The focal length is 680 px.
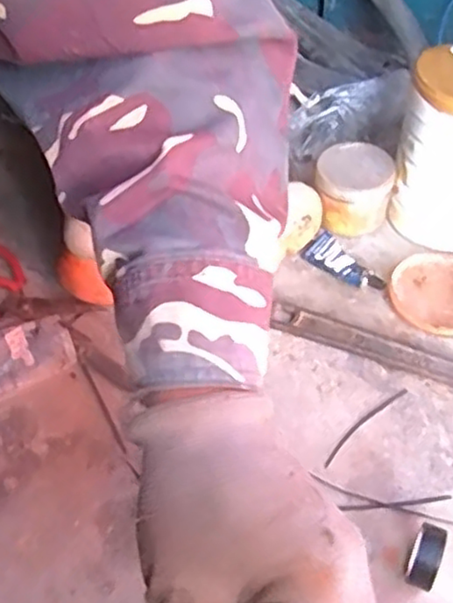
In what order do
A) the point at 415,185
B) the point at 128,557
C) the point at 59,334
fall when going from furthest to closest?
the point at 415,185 → the point at 59,334 → the point at 128,557

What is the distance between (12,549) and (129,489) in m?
0.102

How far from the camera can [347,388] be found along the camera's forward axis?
2.062ft

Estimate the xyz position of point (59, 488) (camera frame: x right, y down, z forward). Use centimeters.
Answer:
(-14.1, 15.8, 57.1)

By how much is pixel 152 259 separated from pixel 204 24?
0.109m

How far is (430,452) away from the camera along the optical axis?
1.906ft

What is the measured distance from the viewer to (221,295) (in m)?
0.291

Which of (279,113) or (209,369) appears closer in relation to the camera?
(209,369)

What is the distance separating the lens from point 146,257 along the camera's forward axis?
296mm

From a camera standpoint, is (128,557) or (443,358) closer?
(128,557)

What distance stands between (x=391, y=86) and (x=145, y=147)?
650 mm

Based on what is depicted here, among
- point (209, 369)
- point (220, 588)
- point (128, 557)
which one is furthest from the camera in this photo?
point (128, 557)

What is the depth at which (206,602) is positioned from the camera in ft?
0.781

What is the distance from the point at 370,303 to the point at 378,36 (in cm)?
47.7

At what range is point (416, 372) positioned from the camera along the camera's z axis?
628 mm

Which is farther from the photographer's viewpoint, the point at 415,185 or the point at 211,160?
the point at 415,185

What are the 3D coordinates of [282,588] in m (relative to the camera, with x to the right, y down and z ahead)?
(0.019, 0.099, 0.231)

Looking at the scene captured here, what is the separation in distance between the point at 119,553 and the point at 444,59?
53.3cm

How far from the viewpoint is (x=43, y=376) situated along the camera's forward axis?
629 mm

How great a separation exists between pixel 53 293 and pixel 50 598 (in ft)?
1.014

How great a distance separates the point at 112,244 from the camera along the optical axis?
310 millimetres

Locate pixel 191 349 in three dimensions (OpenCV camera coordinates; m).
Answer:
(-0.014, 0.020, 0.279)

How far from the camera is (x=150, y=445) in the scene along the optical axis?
0.268 metres
